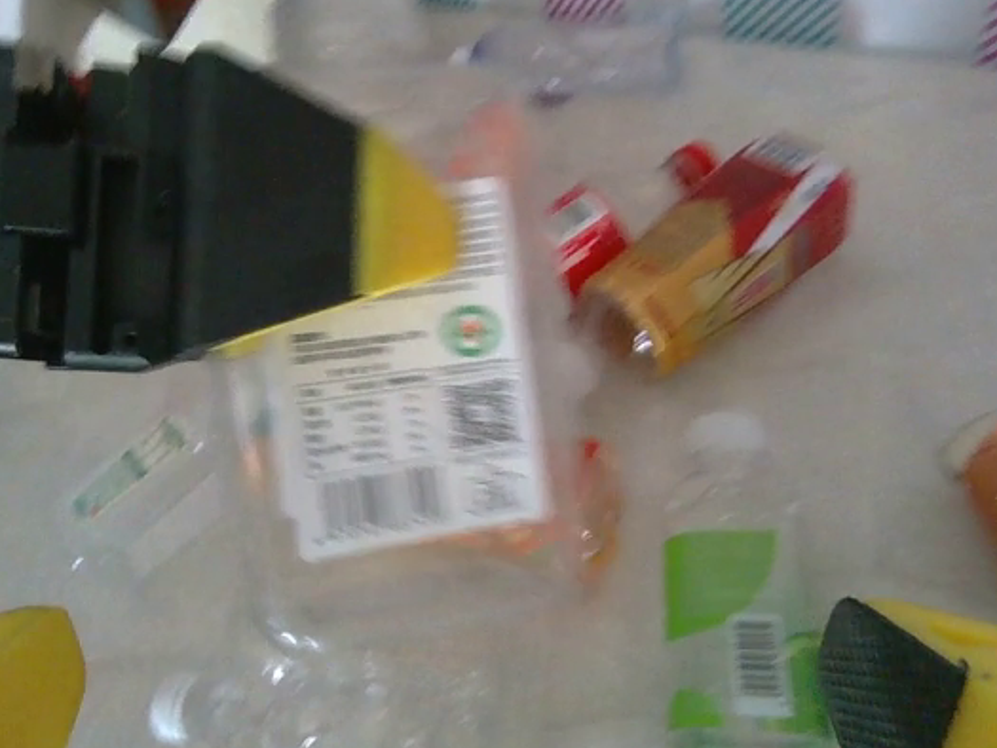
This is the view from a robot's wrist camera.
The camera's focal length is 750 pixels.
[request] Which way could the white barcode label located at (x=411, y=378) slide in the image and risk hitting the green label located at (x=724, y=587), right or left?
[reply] right
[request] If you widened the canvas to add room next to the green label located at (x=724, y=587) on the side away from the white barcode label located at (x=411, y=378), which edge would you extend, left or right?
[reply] right
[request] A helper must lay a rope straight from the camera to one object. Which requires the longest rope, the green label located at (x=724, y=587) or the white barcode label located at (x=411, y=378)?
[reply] the green label
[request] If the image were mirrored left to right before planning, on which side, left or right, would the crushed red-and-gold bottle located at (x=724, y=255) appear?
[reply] left
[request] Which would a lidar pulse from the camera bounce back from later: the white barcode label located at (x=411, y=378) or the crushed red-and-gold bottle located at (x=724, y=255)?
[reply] the crushed red-and-gold bottle
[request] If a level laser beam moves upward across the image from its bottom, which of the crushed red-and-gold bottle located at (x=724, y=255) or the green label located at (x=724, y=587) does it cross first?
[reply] the green label
